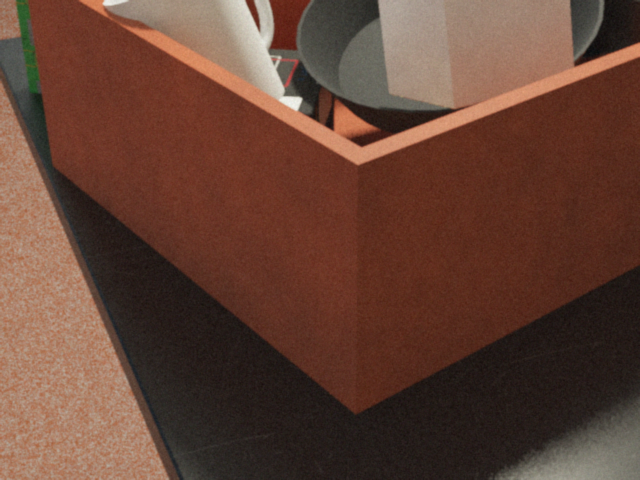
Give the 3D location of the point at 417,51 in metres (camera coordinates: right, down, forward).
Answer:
(0.067, -0.130, 0.799)

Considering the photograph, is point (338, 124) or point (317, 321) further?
point (338, 124)

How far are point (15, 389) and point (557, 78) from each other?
1.286 meters

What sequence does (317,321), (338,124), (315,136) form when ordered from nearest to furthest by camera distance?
(315,136)
(317,321)
(338,124)

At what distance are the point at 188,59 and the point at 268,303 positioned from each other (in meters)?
0.162

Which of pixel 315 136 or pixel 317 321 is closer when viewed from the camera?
pixel 315 136

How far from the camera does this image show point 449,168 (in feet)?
2.138

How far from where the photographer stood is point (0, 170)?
237.2 centimetres

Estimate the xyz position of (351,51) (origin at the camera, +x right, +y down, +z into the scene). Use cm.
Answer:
(2.6, -15.7, 96.7)

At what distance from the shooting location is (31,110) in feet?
3.459

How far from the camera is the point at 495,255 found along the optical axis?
2.345 feet

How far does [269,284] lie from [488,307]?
13.9 cm

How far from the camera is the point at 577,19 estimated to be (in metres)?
0.916

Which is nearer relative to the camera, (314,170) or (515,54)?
(314,170)

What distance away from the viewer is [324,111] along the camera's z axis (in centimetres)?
93.7

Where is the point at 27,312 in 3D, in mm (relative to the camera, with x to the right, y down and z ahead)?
(-492, 122, 1948)

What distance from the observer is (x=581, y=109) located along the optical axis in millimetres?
706

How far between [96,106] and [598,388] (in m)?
0.409

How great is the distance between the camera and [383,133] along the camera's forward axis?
3.285ft

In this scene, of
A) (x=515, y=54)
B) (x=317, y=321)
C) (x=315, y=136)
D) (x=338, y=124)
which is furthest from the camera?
(x=338, y=124)

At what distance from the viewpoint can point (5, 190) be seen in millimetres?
2301

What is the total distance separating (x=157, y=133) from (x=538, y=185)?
258 millimetres

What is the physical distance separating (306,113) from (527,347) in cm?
25.0
